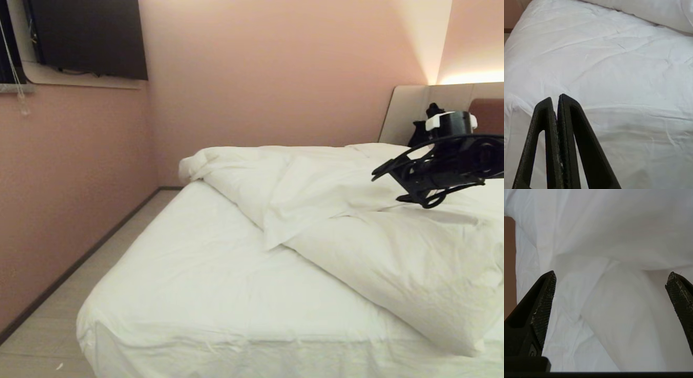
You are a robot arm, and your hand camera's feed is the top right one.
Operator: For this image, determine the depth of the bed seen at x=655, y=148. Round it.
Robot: Roughly 20 in.
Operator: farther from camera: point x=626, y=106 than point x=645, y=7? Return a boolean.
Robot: false
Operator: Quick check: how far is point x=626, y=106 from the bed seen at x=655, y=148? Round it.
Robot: Roughly 4 in.
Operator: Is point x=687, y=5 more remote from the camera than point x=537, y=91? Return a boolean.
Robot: true
